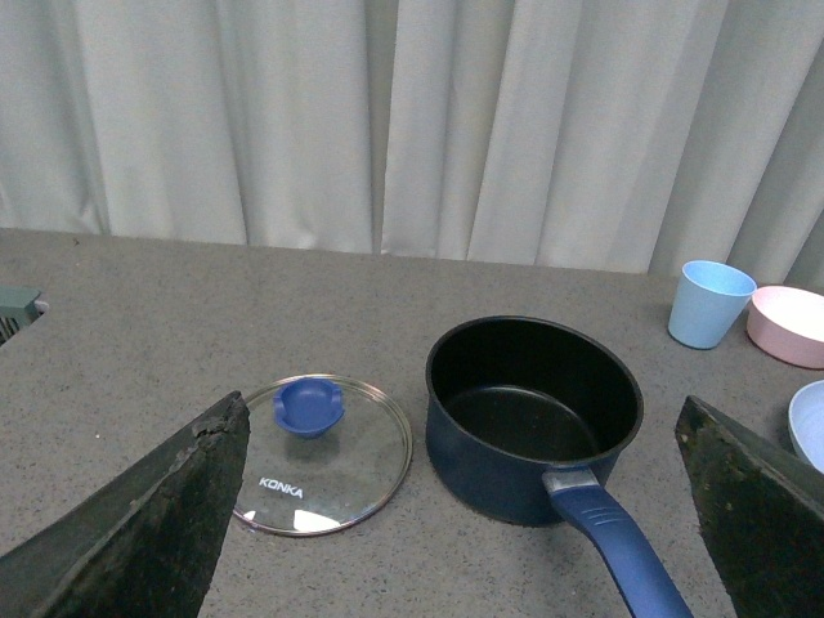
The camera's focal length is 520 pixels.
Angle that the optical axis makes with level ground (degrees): 33 degrees
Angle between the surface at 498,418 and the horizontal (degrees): 2 degrees
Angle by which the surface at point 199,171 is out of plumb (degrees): 2 degrees
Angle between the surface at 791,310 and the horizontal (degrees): 54 degrees
